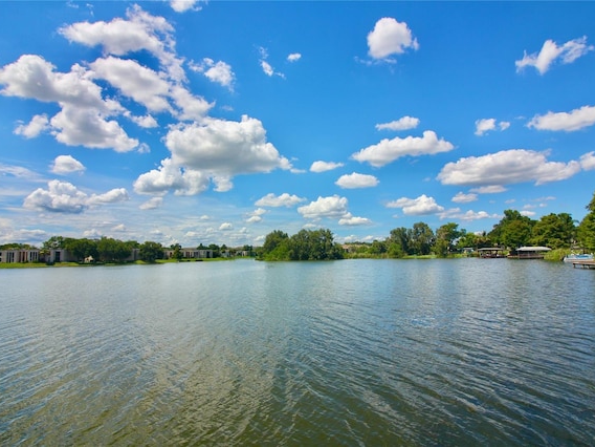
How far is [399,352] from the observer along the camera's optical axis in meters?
13.6

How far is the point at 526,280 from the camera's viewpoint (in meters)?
39.0

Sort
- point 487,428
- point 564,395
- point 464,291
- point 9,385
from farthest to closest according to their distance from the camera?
1. point 464,291
2. point 9,385
3. point 564,395
4. point 487,428

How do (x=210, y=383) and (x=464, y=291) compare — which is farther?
(x=464, y=291)

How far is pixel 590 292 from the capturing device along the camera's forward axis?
1104 inches

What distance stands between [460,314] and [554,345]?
6.87 m

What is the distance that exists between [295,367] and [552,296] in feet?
81.5

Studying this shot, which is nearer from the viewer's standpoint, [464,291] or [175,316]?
[175,316]

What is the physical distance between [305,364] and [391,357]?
11.1ft

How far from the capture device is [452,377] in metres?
10.9

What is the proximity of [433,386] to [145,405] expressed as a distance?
336 inches

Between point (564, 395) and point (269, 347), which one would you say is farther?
point (269, 347)

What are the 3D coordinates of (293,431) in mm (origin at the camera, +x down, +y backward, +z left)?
(4963, -7943, 91)

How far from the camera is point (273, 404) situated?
9.38 meters

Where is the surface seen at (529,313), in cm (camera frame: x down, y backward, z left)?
(548, -2039, -1414)

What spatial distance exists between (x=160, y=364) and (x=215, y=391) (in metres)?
3.91

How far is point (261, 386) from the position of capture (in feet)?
34.9

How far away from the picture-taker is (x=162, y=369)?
489 inches

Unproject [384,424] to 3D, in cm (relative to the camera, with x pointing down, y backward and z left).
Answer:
(490, -814, -213)

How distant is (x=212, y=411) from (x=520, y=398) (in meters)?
8.52

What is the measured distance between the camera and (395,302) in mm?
25707

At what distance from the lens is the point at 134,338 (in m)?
17.2

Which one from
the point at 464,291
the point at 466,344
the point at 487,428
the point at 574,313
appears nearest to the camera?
the point at 487,428
